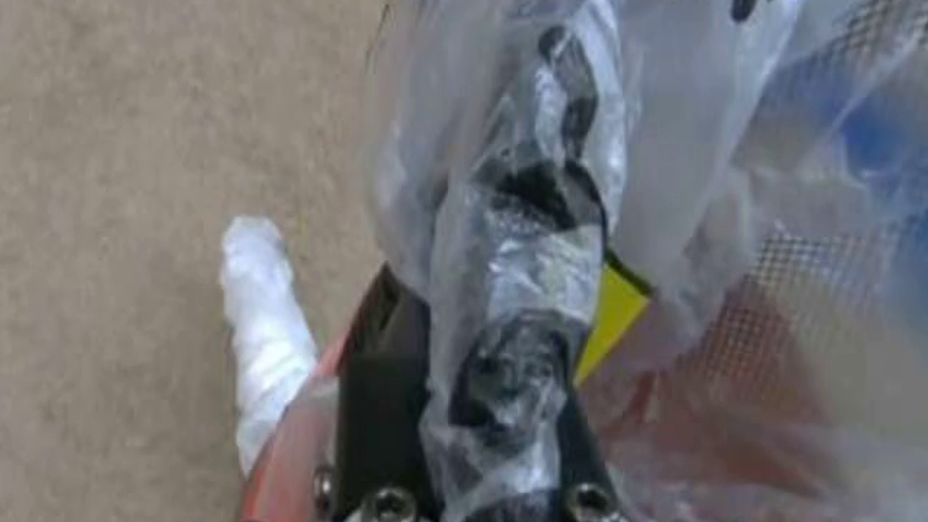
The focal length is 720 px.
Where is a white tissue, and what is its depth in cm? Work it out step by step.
Pixel: (269, 327)
Endpoints: (232, 346), (313, 338)
Size in the image = sqrt((313 - 232)^2 + (346 - 338)^2) = 81 px
True size ≈ 4.9 cm
Depth = focal length * true size / size in the image = 720 * 4.9 / 81 = 43.6 cm
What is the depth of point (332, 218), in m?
0.53
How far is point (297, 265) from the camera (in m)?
0.51
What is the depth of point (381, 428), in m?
0.11
